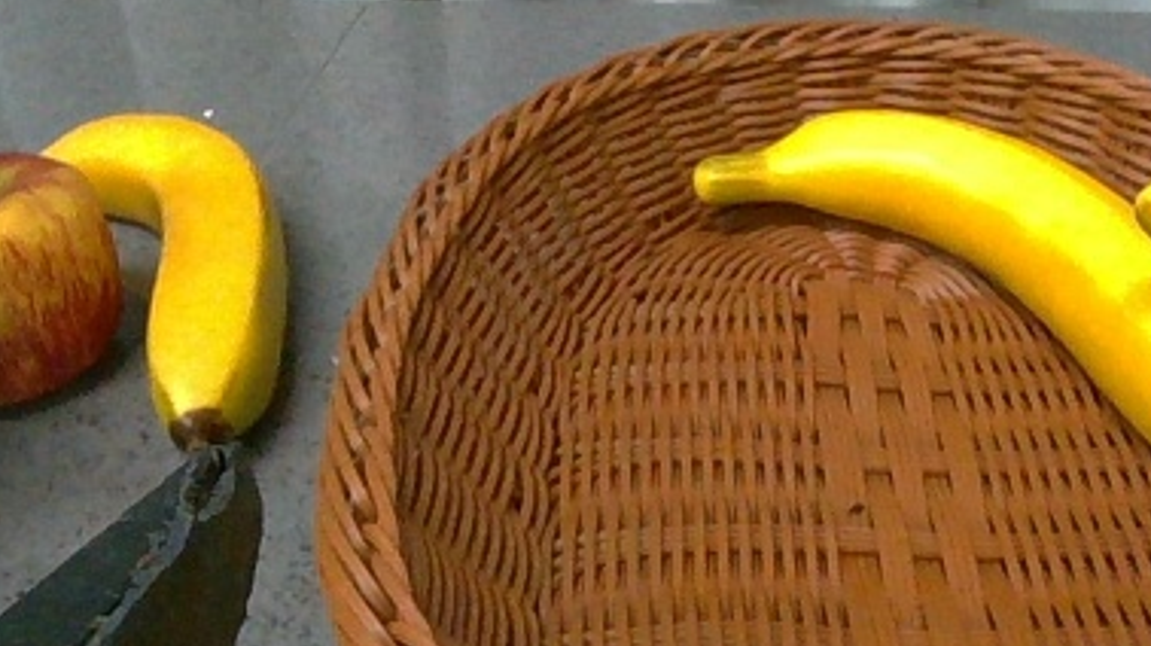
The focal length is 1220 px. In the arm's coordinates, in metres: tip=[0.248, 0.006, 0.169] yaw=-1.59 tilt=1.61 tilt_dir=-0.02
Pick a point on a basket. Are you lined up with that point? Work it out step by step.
Basket: pixel (756, 580)
Spot straight below the gripper: below the picture
Gap right in the picture: about 0.021 m
Gap up in the picture: about 0.128 m
Picture right, in the arm's axes = (cos(yaw), sin(yaw)) = (cos(-1.59), sin(-1.59)) = (-0.019, -1.000)
Picture up, in the arm's axes = (-sin(yaw), cos(yaw)) = (1.000, -0.019)
Move = gap right * picture right + gap up * picture up = 0.021 * (-0.019, -1.000) + 0.128 * (1.000, -0.019) = (0.128, -0.023) m
Target = tip + move = (0.248, 0.006) + (0.128, -0.023) = (0.376, -0.017) m
Length of the move = sqrt(0.128^2 + (-0.023)^2) = 0.130 m
Lined up (within 0.02 m)? 0.130 >= 0.02, so no
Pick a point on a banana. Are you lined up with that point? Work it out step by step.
Banana: pixel (168, 175)
Spot straight below the gripper: below the picture
Gap right in the picture: about -0.159 m
Gap up in the picture: about 0.279 m
Picture right, in the arm's axes = (cos(yaw), sin(yaw)) = (cos(-1.59), sin(-1.59)) = (-0.019, -1.000)
Picture up, in the arm's axes = (-sin(yaw), cos(yaw)) = (1.000, -0.019)
Move = gap right * picture right + gap up * picture up = -0.159 * (-0.019, -1.000) + 0.279 * (1.000, -0.019) = (0.282, 0.154) m
Target = tip + move = (0.248, 0.006) + (0.282, 0.154) = (0.530, 0.160) m
Length of the move = sqrt(0.282^2 + 0.154^2) = 0.321 m
Lined up (within 0.02 m)? 0.321 >= 0.02, so no
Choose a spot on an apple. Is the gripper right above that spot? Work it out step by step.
Apple: pixel (41, 303)
Spot straight below the gripper: below the picture
Gap right in the picture: about -0.172 m
Gap up in the picture: about 0.207 m
Picture right, in the arm's axes = (cos(yaw), sin(yaw)) = (cos(-1.59), sin(-1.59)) = (-0.019, -1.000)
Picture up, in the arm's axes = (-sin(yaw), cos(yaw)) = (1.000, -0.019)
Move = gap right * picture right + gap up * picture up = -0.172 * (-0.019, -1.000) + 0.207 * (1.000, -0.019) = (0.210, 0.168) m
Target = tip + move = (0.248, 0.006) + (0.210, 0.168) = (0.458, 0.174) m
Length of the move = sqrt(0.210^2 + 0.168^2) = 0.269 m
Lined up (within 0.02 m)? 0.269 >= 0.02, so no
